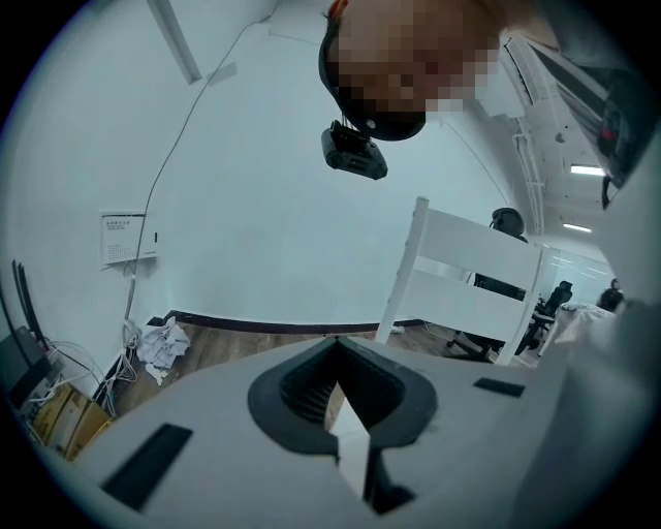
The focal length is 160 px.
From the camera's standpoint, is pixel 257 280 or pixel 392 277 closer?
pixel 257 280

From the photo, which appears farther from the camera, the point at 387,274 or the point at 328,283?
the point at 387,274

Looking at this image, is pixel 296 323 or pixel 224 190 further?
pixel 296 323

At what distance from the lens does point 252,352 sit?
75.0cm

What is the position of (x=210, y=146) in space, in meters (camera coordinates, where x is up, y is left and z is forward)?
(0.611, 0.629, 0.562)

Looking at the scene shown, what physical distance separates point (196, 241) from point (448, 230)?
3.408 ft

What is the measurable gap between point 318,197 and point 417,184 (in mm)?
784

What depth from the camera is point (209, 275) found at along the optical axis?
74.2cm

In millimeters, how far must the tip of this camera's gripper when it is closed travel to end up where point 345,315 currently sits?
1063

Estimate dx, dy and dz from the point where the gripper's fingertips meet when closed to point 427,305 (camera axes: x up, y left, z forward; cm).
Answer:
(-3.0, -18.4, 17.2)

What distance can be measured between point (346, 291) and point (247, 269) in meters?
0.646

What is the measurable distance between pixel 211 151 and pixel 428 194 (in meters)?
1.482

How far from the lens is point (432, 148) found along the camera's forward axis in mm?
978

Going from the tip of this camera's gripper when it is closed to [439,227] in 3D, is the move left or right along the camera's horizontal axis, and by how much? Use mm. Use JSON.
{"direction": "right", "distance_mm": 201}

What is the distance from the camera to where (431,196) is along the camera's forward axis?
1.094 metres

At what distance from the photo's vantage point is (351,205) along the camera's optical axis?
0.902 metres

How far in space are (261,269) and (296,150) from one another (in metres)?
0.685

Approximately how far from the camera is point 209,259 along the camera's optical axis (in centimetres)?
72.2

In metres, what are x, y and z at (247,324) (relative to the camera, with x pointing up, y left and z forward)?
(-0.385, 0.538, 0.882)

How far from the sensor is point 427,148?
3.161ft

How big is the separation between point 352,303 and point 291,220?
2.302 feet

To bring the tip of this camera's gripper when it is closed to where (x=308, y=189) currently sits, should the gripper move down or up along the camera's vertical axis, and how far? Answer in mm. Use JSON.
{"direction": "up", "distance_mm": 464}

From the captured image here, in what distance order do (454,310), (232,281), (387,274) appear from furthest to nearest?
(387,274), (232,281), (454,310)

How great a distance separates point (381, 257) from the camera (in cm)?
107.7

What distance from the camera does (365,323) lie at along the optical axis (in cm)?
120.0

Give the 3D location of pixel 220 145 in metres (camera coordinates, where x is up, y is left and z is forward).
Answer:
(0.616, 0.575, 0.581)

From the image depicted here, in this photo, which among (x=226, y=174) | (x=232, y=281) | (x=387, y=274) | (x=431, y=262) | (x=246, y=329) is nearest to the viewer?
(x=226, y=174)
